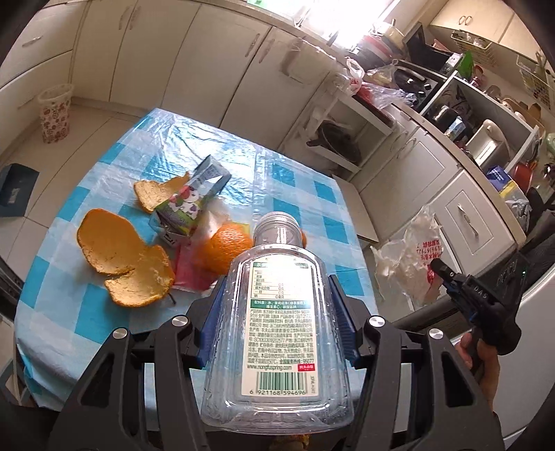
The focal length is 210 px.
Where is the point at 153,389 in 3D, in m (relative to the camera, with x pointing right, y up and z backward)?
(-0.108, -0.144, -0.123)

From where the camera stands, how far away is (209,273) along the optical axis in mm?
214

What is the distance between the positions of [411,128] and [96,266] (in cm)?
115.2

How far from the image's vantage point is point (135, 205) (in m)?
0.229

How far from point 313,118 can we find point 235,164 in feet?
2.393

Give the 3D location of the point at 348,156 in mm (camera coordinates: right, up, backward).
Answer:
(382, 365, -1043)

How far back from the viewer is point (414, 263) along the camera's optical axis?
24.7 cm

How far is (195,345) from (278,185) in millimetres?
369

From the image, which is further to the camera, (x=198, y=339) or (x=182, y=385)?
(x=198, y=339)

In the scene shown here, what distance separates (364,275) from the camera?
0.368m

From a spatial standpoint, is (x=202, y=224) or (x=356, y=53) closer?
(x=202, y=224)

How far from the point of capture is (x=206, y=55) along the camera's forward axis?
0.748 meters

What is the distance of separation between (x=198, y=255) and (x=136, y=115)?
1.220 metres

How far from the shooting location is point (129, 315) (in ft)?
0.513

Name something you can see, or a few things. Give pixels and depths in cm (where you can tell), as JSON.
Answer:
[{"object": "pink wrapper", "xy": [189, 274], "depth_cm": 21.1}, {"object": "blue checked tablecloth", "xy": [104, 167], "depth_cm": 22.9}, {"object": "small juice carton", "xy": [193, 201], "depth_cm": 21.3}, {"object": "patterned basket", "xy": [56, 115]}, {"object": "clear plastic bottle", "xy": [278, 330]}]

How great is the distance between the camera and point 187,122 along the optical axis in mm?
393

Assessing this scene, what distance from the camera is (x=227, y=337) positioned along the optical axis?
75mm

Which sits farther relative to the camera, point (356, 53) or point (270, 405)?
point (356, 53)
